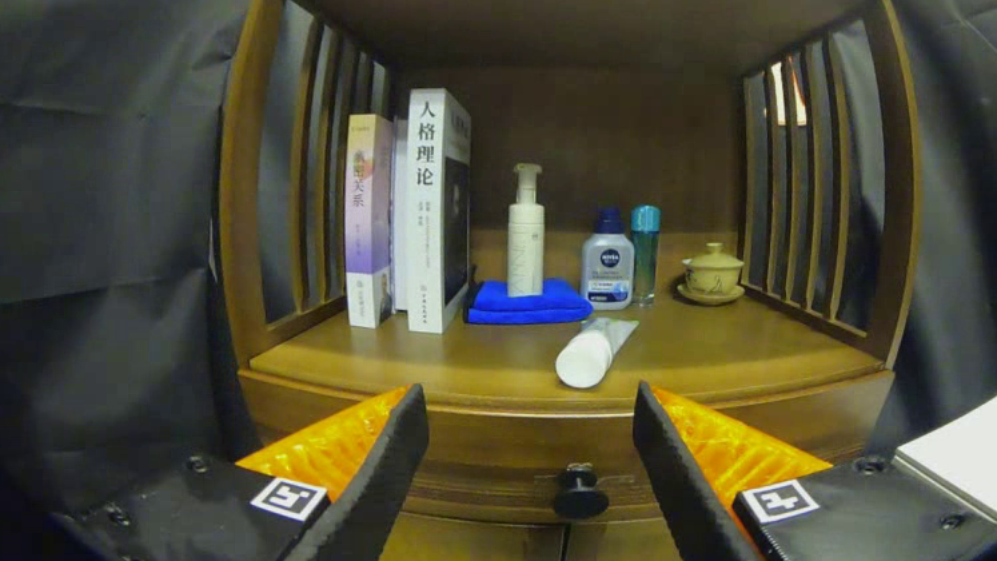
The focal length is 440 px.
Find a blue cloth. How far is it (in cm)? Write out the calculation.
Location: (554, 306)
Edge pixels: (472, 304), (585, 299)
Apparent size = √((585 − 472)² + (304 − 299)²) = 113 px
Physical size ≈ 12.3 cm
Depth = focal length × physical size ÷ apparent size = 440 × 12.3 ÷ 113 = 47.9 cm
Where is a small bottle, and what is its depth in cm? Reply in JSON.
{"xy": [643, 219], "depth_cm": 51.3}
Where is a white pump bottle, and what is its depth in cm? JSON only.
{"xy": [525, 259], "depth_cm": 51.5}
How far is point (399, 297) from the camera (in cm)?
45.8
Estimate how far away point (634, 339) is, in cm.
39.9
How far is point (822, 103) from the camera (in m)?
0.406
